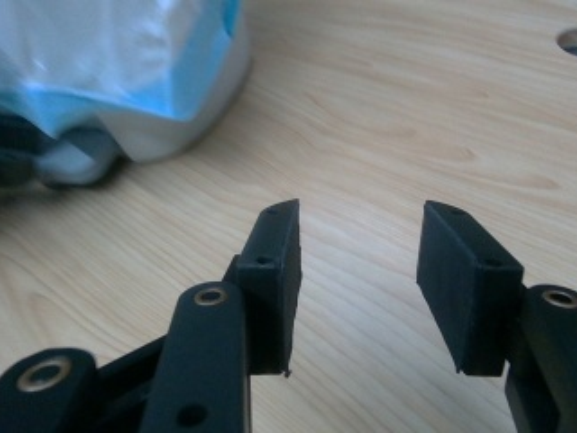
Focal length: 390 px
How far off is the pale blue plastic bag near (x=76, y=49) from pixel (x=65, y=20)?

1.3 centimeters.

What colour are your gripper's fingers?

Black

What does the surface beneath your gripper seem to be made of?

It seems to be made of light wood or a wood-look laminate.

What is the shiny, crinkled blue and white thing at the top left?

It looks like plastic packaging or a bag

